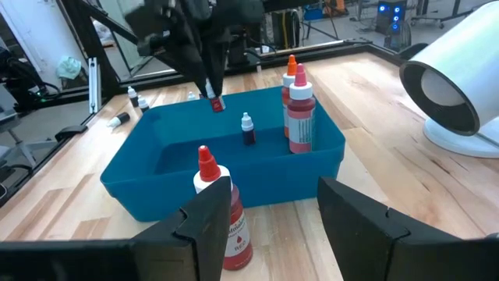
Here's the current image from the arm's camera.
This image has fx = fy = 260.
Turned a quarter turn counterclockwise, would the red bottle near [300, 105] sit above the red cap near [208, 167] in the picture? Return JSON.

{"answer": "yes"}

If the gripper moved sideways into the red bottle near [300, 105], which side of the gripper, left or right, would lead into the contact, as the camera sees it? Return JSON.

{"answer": "right"}

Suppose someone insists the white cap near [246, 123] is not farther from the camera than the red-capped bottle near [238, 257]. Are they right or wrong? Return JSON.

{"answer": "wrong"}

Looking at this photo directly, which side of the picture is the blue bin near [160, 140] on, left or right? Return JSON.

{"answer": "left"}

